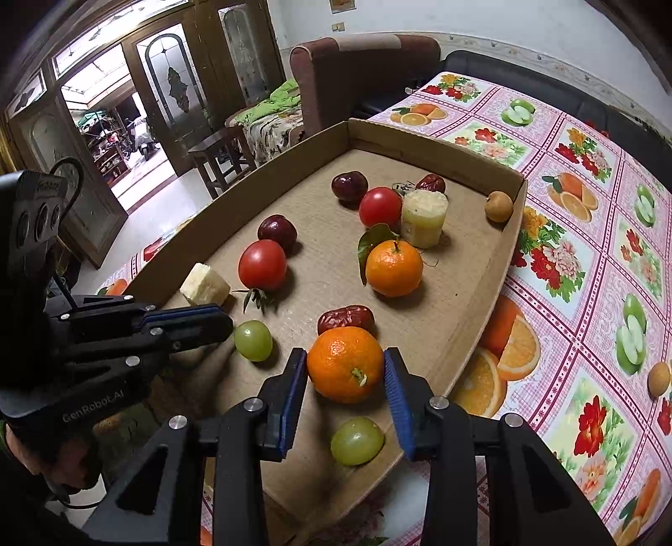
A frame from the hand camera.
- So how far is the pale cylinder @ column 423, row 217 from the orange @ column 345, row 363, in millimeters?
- 105 mm
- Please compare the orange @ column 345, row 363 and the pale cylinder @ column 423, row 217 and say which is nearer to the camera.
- the orange
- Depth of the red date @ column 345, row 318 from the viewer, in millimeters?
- 134 mm
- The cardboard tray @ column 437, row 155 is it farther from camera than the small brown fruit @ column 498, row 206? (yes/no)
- yes
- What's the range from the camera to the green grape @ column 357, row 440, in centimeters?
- 9.9 cm
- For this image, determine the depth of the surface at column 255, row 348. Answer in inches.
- 5.2 in
